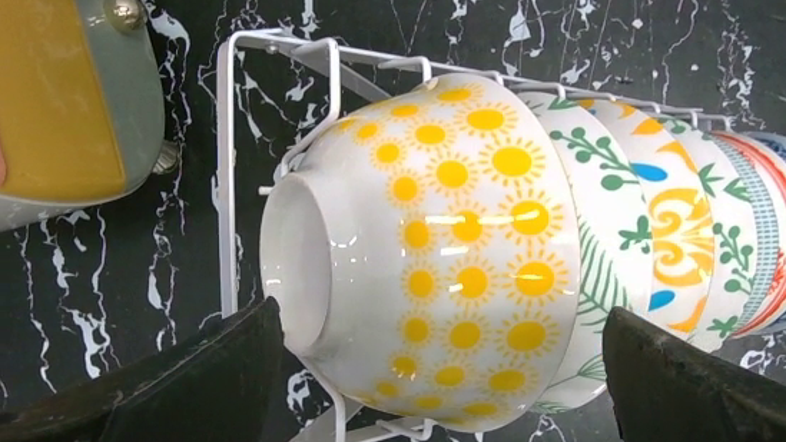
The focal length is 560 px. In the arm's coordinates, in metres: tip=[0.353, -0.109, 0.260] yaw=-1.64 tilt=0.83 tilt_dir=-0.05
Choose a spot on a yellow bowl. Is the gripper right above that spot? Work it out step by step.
Yellow bowl: at (457, 252)
Going straight down, the gripper lands at: (439, 312)
Gap right in the image ~ 0.004 m
Gap up in the image ~ 0.016 m
Image right, in the arm's axes = (cos(yaw), sin(yaw)) = (cos(-1.64), sin(-1.64)) = (-0.069, -0.998)
Image up, in the arm's axes = (-sin(yaw), cos(yaw)) = (0.998, -0.069)
Move = gap right * image right + gap up * image up = 0.004 * (-0.069, -0.998) + 0.016 * (0.998, -0.069) = (0.016, -0.005) m
Goal = tip + move = (0.353, -0.109) + (0.016, -0.005) = (0.369, -0.114) m
Length of the move = sqrt(0.016**2 + (-0.005)**2) = 0.017 m
Lined up (within 0.02 m)? 0.017 < 0.02, so yes
